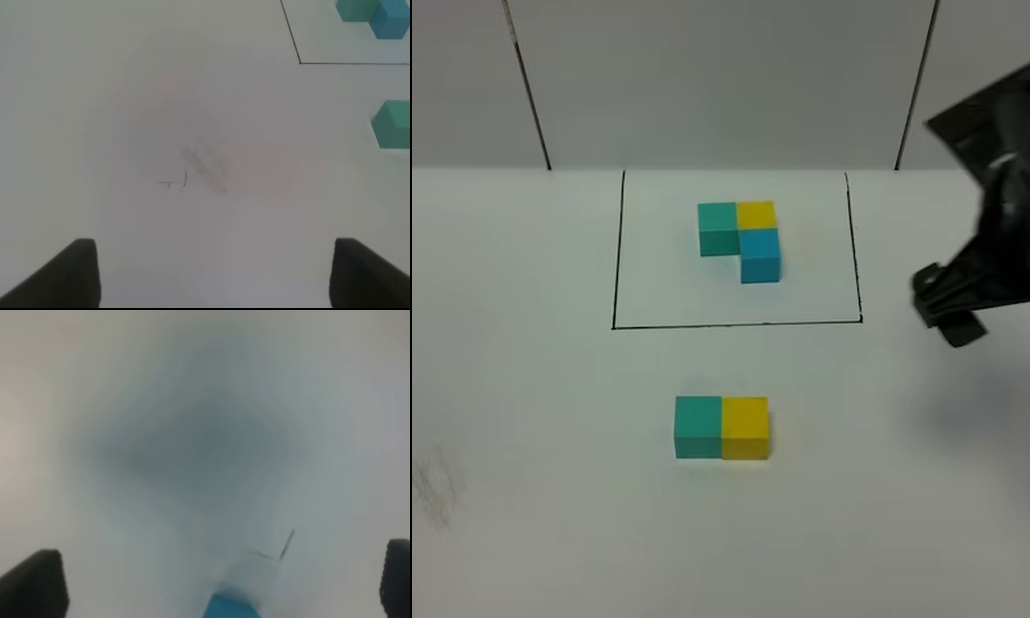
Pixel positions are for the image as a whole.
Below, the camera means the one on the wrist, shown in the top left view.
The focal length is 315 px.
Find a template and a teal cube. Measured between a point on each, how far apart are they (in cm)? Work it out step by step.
Template: at (302, 60), depth ≈ 46.5 cm
Teal cube: at (393, 124), depth ≈ 36.6 cm
Offset across the image ≈ 12.2 cm
Depth offset = 46.5 - 36.6 = 9.9 cm
Total distance = √(offset across the image² + depth offset²) = √(12.2² + 9.9²) = 15.7 cm
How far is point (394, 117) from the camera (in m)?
0.365
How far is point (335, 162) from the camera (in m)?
0.371
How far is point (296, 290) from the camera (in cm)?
29.2
